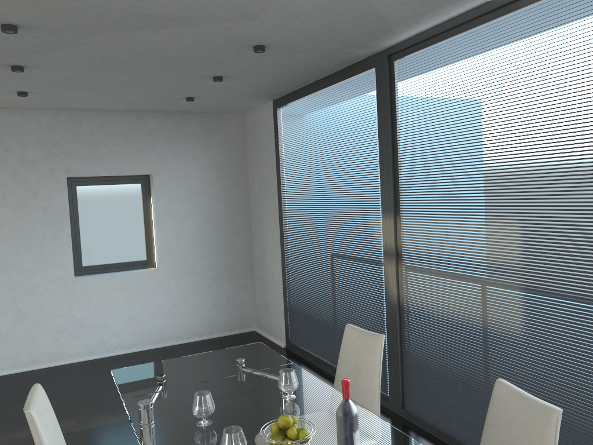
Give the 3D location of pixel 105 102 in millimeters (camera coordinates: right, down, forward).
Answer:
(-1915, -1200, 5155)

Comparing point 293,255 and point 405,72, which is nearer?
point 405,72

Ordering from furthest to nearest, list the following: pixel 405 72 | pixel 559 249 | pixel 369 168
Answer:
pixel 369 168
pixel 405 72
pixel 559 249

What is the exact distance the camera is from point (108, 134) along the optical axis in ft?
18.5

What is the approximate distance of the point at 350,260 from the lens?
432cm

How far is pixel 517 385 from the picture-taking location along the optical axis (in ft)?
9.34

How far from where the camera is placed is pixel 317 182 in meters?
4.77

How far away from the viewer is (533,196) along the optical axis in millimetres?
2655

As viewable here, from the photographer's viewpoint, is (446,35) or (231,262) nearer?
(446,35)

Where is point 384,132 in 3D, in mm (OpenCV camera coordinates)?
(647, -660, 3763)

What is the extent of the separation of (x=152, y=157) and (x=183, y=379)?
3620mm

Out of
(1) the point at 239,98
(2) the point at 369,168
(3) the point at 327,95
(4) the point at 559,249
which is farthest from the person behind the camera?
(1) the point at 239,98

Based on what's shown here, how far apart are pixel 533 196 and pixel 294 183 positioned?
9.30ft

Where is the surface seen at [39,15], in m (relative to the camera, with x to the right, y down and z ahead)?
(-1.34, -1.08, 2.68)

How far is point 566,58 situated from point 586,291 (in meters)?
1.11

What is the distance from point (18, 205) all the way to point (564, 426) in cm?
514

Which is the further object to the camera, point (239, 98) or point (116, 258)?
point (116, 258)

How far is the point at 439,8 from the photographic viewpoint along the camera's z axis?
290 centimetres

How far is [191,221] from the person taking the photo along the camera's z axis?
239 inches

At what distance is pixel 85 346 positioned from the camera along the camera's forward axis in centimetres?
561

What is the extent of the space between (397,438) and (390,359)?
6.44ft

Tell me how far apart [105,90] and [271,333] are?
10.5 ft

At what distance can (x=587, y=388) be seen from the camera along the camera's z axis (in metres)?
2.50
